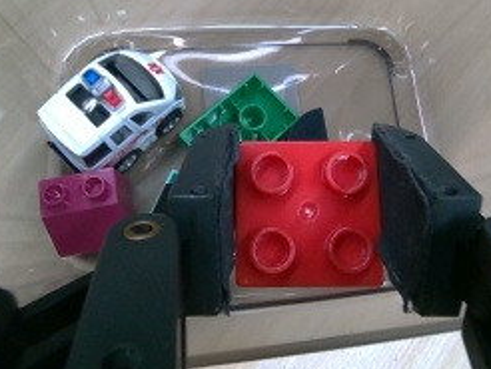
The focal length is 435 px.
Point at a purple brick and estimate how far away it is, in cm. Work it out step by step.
Location: (84, 210)
Opposite edges: (80, 175), (93, 253)
Size in pixels = √((93 - 80)² + (253 - 175)²) = 79 px
Actual size ≈ 3.5 cm
Depth = focal length · actual size / size in pixels = 435 · 3.5 / 79 = 19.3 cm
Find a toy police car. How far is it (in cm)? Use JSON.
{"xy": [108, 114], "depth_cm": 18.3}
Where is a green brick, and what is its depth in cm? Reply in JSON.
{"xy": [248, 108], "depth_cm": 20.6}
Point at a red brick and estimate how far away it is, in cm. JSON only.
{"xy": [308, 212], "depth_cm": 9.4}
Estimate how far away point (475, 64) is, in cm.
26.3
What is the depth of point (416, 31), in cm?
26.4
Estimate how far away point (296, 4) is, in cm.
25.8
